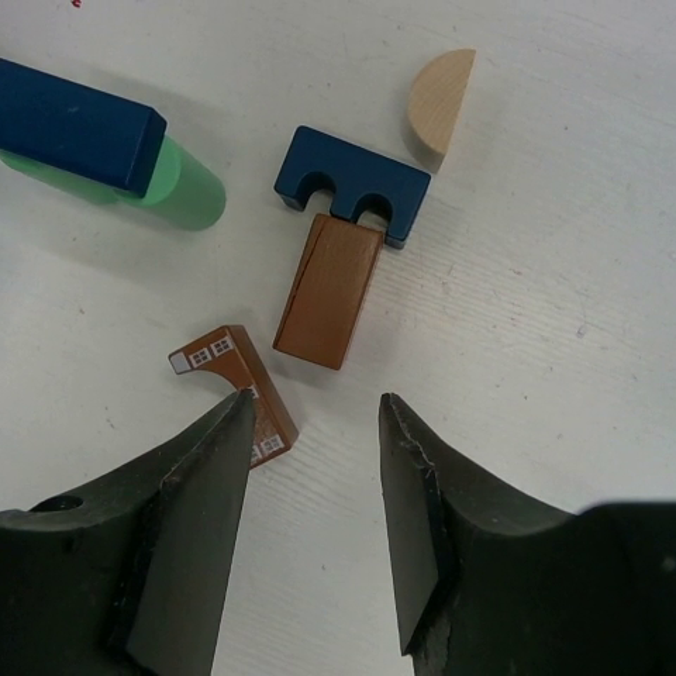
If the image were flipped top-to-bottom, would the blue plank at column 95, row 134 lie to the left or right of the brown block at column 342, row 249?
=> Left
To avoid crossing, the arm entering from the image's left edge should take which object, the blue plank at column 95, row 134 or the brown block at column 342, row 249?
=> The blue plank
